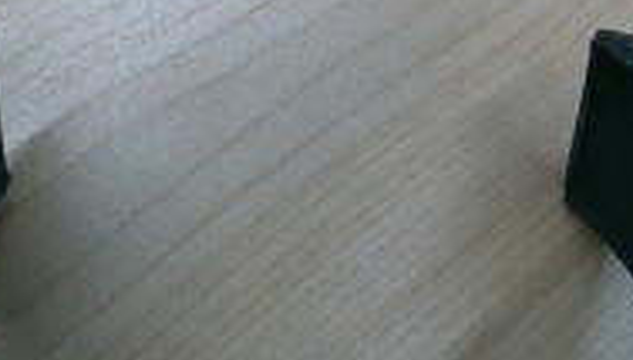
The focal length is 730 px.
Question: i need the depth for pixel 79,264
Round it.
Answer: 10 cm

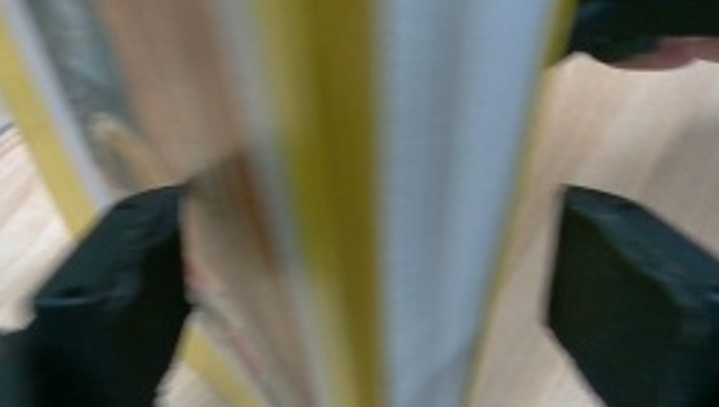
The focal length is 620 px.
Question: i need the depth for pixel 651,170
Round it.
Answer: 26 cm

